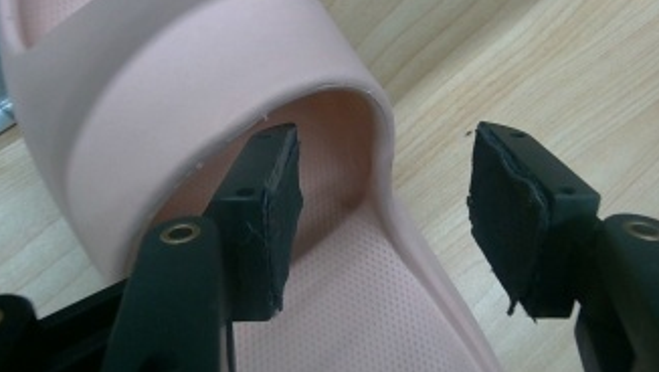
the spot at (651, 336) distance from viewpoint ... 2.1 inches.
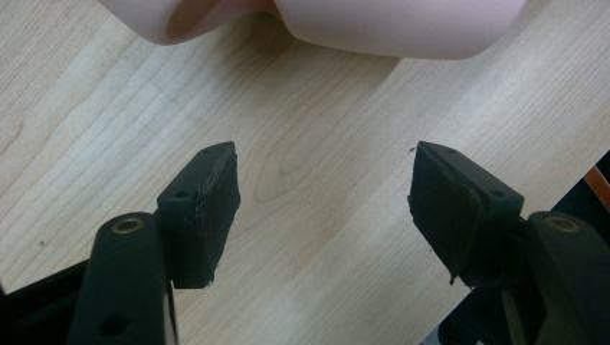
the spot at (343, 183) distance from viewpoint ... 7.0 inches.
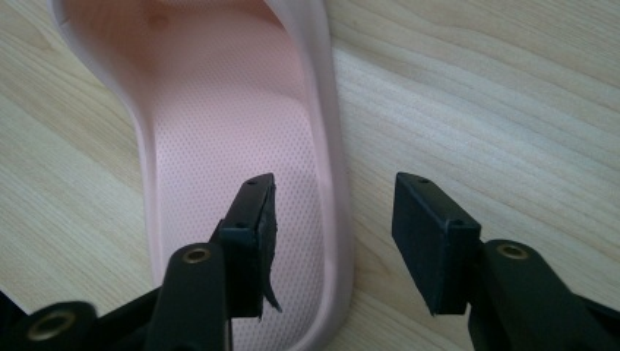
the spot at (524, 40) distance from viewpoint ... 6.3 inches.
